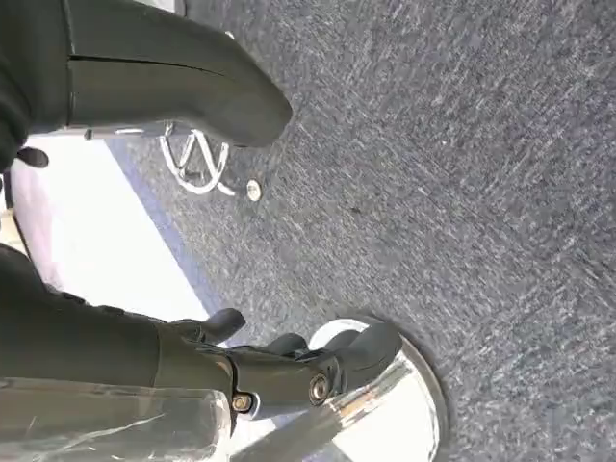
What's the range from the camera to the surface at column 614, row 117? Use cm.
43.8 cm
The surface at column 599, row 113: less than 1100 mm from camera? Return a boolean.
true
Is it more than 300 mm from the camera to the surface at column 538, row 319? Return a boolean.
true
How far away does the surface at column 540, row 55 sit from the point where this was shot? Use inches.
18.5 in
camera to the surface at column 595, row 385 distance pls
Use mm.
511 mm
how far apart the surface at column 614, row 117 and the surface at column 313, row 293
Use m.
0.561 m
